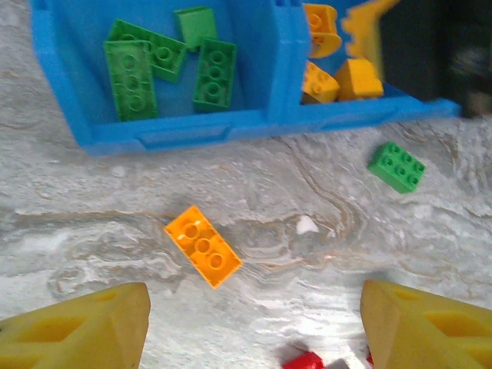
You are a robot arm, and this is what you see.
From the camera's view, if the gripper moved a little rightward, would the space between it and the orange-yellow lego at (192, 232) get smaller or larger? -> larger
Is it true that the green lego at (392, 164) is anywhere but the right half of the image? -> no
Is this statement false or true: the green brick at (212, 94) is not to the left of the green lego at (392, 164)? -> false
